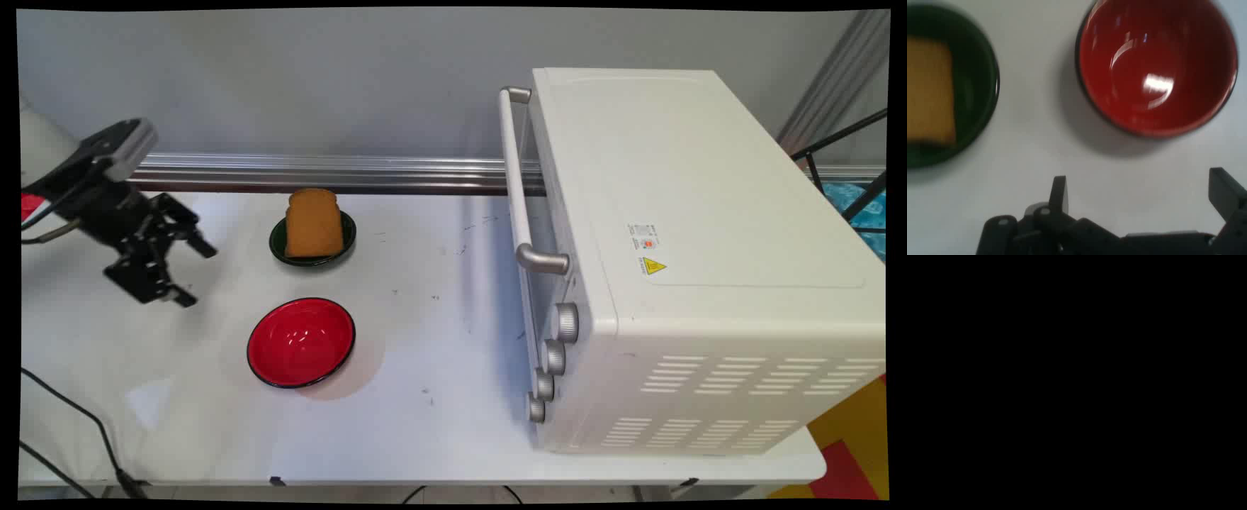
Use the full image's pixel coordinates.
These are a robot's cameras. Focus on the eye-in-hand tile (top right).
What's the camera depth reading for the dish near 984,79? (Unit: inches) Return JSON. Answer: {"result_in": 12.9}
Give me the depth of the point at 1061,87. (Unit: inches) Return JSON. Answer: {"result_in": 13.9}
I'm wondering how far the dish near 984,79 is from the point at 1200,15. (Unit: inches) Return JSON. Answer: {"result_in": 8.9}
